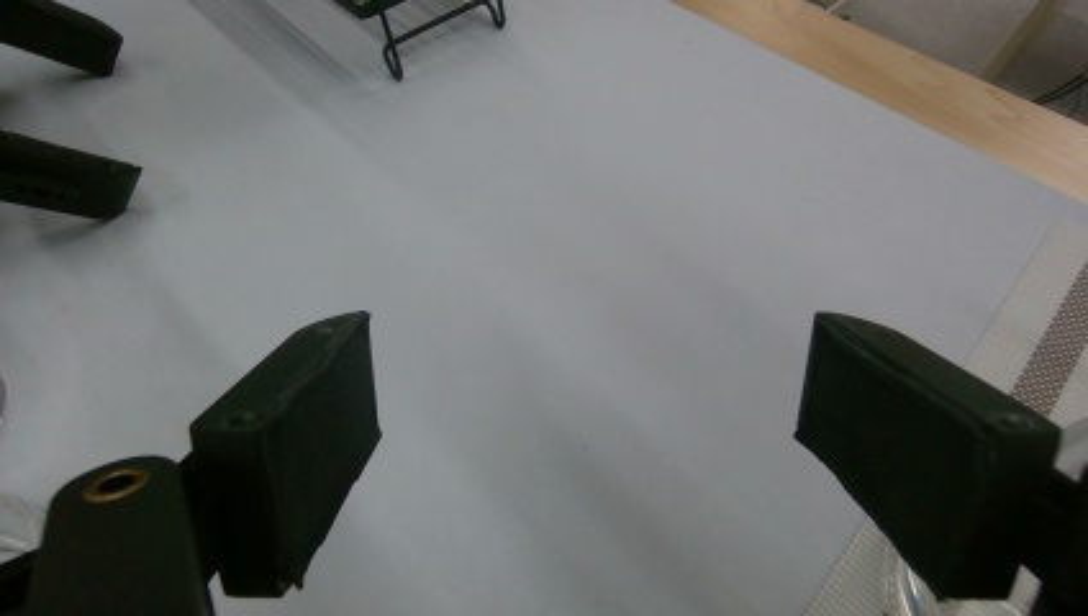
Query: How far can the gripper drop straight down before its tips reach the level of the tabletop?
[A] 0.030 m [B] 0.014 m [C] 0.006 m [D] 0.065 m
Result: D
